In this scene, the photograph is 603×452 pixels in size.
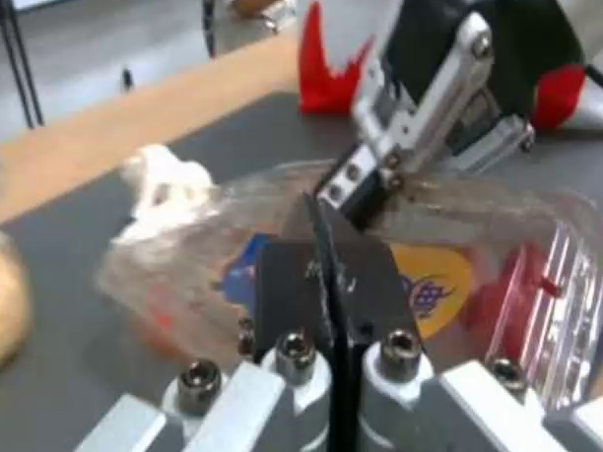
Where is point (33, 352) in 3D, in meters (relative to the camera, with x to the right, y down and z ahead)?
(-0.143, 0.050, 0.244)

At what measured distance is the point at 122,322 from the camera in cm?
26.1

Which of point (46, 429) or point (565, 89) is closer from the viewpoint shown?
point (46, 429)

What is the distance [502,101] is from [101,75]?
118.87 inches

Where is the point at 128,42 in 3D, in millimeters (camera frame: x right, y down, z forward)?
(-1089, -864, 2944)

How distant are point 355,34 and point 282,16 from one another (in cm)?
171.6

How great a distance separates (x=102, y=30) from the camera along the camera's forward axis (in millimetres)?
2804

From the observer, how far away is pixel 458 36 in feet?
0.51

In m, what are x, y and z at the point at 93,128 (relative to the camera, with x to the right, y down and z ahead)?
(-0.254, -0.089, 0.568)

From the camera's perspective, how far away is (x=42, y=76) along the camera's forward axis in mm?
2589

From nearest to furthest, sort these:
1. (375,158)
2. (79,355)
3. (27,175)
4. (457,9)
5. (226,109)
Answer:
(457,9) < (375,158) < (79,355) < (27,175) < (226,109)

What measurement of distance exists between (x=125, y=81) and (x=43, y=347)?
2.98 m

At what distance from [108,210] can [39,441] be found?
19.6 cm

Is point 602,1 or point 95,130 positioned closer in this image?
point 602,1

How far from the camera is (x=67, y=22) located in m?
2.64

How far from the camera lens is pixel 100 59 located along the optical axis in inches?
111.39

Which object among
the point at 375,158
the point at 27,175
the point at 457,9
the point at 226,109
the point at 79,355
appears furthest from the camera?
the point at 226,109

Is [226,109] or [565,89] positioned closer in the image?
[565,89]

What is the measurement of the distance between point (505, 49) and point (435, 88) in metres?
0.04

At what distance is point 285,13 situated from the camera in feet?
6.63

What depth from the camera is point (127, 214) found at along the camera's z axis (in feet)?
1.20

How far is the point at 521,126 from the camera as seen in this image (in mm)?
210

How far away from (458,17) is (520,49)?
0.148ft
